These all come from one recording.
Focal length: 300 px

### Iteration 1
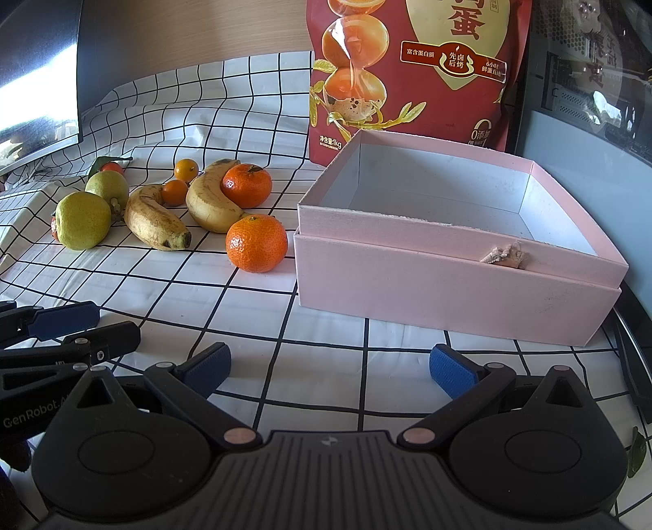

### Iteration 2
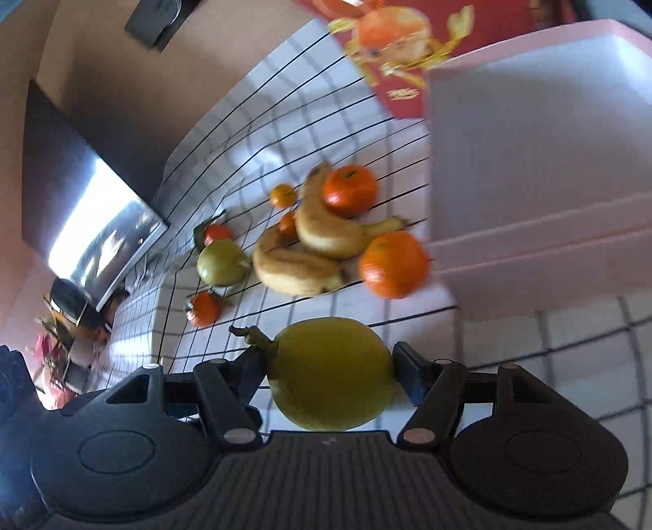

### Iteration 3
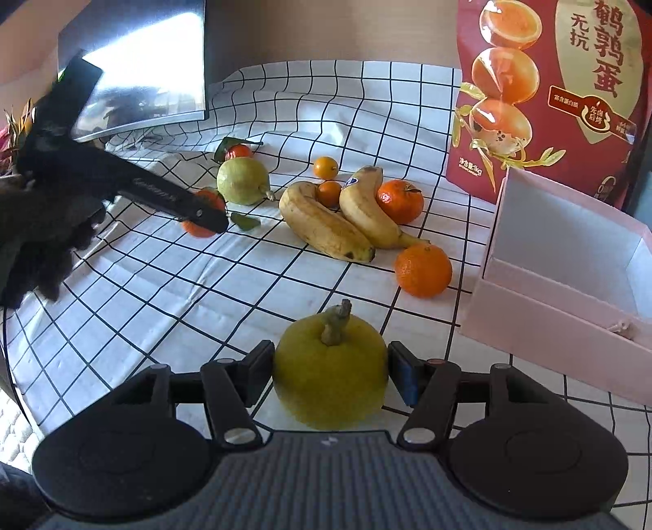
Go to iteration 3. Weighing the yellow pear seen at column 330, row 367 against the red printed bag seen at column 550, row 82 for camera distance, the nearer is the yellow pear.
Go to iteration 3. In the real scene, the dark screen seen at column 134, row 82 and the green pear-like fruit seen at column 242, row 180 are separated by 41.5 cm, point to point.
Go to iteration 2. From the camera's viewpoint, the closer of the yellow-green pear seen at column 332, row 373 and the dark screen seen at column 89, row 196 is the yellow-green pear.
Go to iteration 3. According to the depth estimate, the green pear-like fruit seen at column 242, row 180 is 31.7 cm from the camera.
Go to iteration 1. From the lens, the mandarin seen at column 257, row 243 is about 19.3 cm away.
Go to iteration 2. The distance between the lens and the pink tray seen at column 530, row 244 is 9.9 cm.
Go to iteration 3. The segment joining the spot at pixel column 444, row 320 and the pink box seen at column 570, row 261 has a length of 18.5 cm.
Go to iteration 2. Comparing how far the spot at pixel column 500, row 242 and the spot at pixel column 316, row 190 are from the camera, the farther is the spot at pixel column 316, row 190.
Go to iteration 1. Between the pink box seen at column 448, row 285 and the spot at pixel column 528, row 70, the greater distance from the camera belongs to the spot at pixel column 528, row 70.
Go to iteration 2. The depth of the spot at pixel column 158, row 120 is 43.1 cm.
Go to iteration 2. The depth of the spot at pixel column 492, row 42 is 17.8 cm.
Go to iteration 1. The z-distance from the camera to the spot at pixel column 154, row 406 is 7.3 cm.
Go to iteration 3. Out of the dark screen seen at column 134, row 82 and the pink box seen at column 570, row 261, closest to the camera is the pink box.
